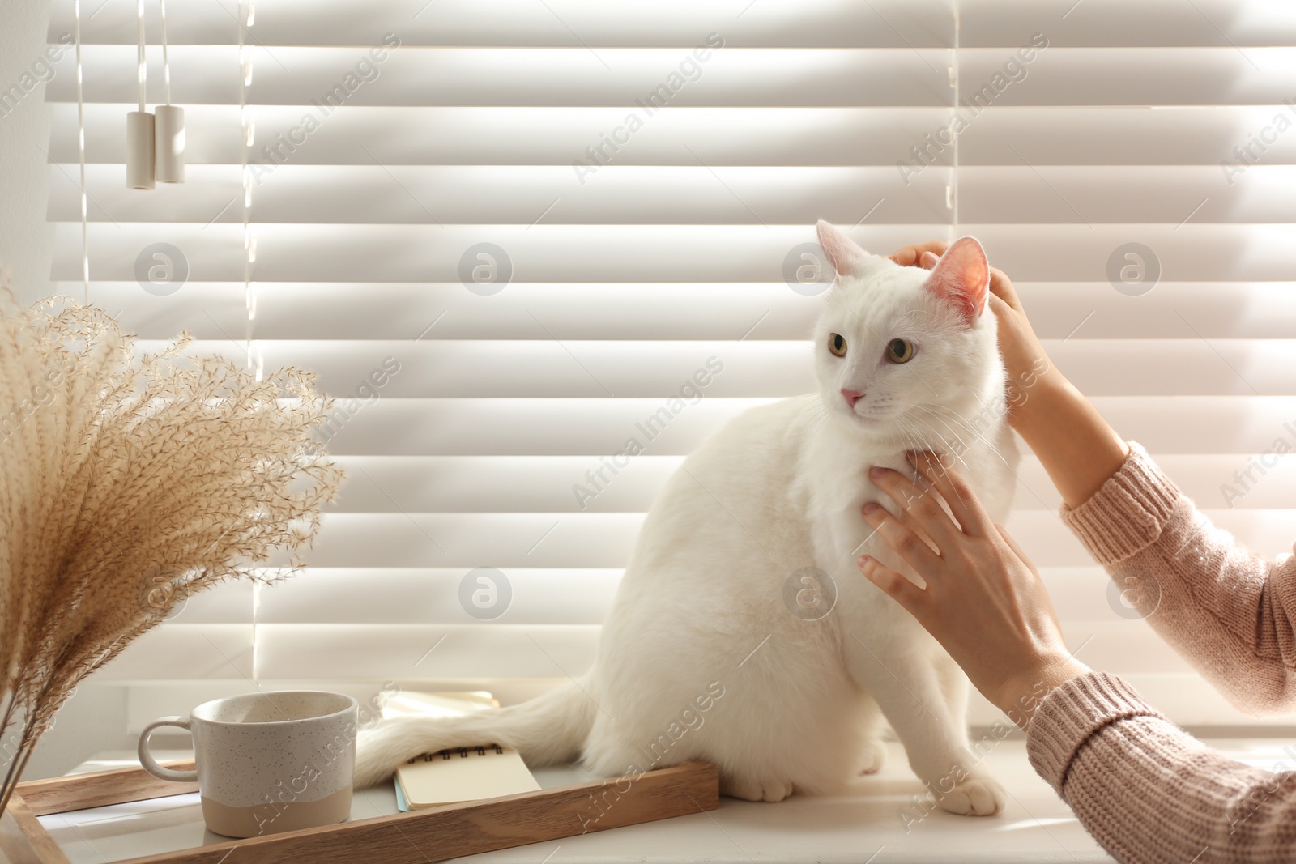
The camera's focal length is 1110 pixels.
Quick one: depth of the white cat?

about 0.698 meters

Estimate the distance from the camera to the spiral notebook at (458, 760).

about 0.691 meters

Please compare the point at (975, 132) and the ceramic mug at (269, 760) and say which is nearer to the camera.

the ceramic mug at (269, 760)

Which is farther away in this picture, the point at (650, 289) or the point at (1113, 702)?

the point at (650, 289)

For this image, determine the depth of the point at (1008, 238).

about 0.793 meters

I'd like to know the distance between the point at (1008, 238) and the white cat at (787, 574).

about 0.299 meters

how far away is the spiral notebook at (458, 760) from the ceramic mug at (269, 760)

about 0.126 meters

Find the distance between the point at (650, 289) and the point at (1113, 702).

about 0.402 meters

